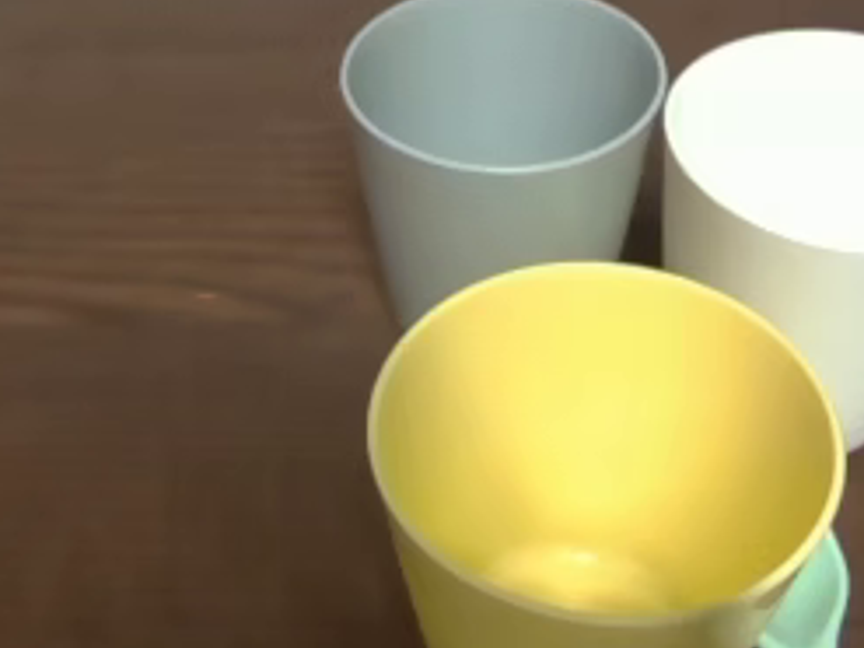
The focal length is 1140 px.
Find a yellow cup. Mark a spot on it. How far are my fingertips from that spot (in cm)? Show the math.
Where the fingertips would meet: at (342, 621), depth ~ 9.5 cm
Yellow cup: at (606, 443), depth ~ 23.8 cm
Ahead = object depth - fingertip depth = 23.8 - 9.5 = 14.3 cm
Right of the fingertips ~ 5.4 cm
Down from the fingertips ~ 1.3 cm
Total distance = sqrt(ahead**2 + right**2 + down**2) = sqrt(14.3**2 + 5.4**2 + 1.3**2) = 15.3 cm
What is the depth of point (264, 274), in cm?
34.0
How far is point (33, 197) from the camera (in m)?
0.374
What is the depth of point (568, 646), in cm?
17.0
